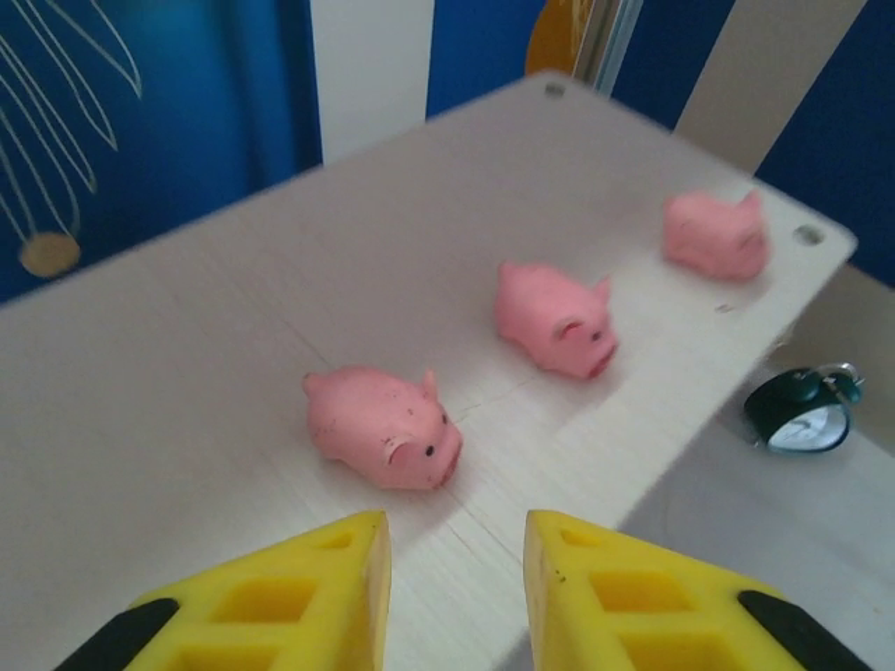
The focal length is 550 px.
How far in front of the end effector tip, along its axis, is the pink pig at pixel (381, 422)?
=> Estimated 56 mm.
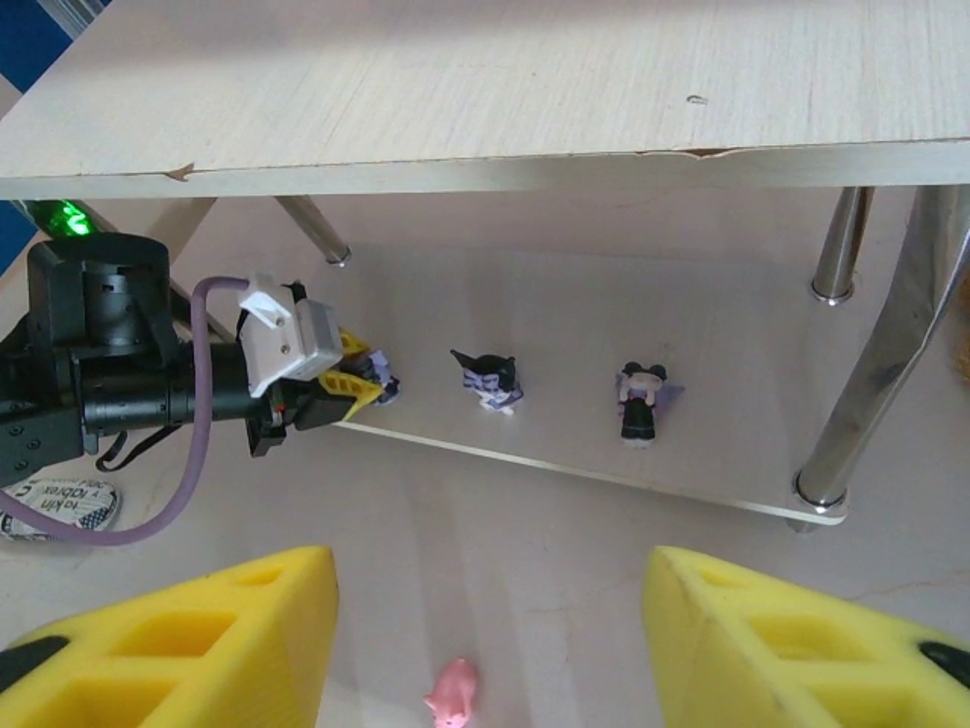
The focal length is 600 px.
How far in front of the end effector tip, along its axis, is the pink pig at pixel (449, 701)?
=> Estimated 198 mm.
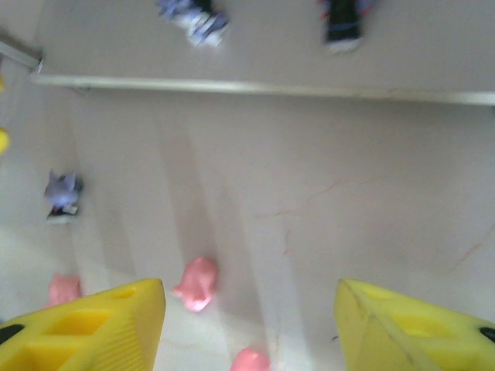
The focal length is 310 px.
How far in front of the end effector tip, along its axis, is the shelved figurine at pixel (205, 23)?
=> Estimated 201 mm.
